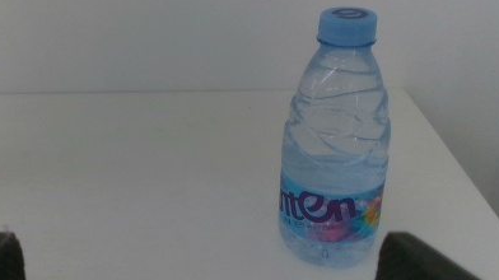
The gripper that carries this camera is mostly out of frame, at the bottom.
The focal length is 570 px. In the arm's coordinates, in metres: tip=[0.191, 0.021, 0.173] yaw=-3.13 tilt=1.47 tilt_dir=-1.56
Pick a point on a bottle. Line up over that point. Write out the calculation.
Bottle: pixel (337, 126)
Going straight down, the gripper lands: below the picture
Offset right in the picture ≈ 0.089 m
Offset up in the picture ≈ 0.204 m
Picture right, in the arm's axes = (cos(yaw), sin(yaw)) = (cos(-3.13), sin(-3.13)) = (-1.000, -0.012)
Picture up, in the arm's axes = (-sin(yaw), cos(yaw)) = (0.012, -1.000)
Move = offset right × picture right + offset up × picture up = 0.089 × (-1.000, -0.012) + 0.204 × (0.012, -1.000) = (-0.087, -0.205) m
New position = tip + move = (0.191, 0.021) + (-0.087, -0.205) = (0.104, -0.184) m
Distance to move = √((-0.087)² + (-0.205)²) = 0.223 m
Lined up before the move (within 0.02 m)? 0.223 ≥ 0.02, so no
